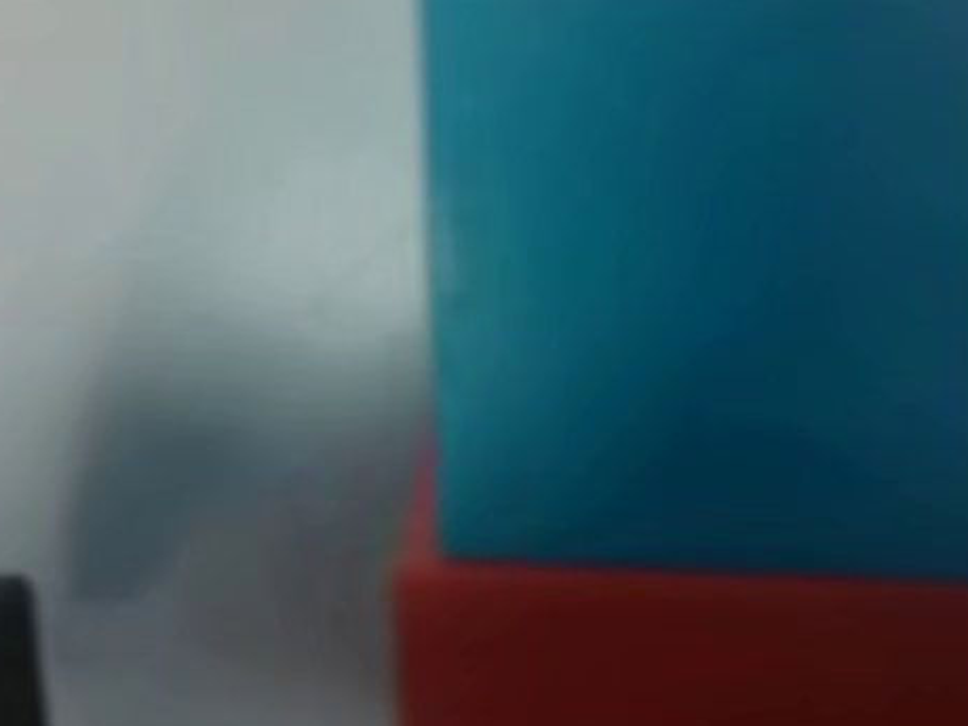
How much do the fingers need to go left or right to get in line with the blue cube at column 741, row 258?
=> Right by 1.7cm
teleop check: sideways distance from claw to the red cube at column 709, row 689?
=> Right by 1.6cm
gripper cam: up or down to line up with the blue cube at column 741, row 258?
=> Up
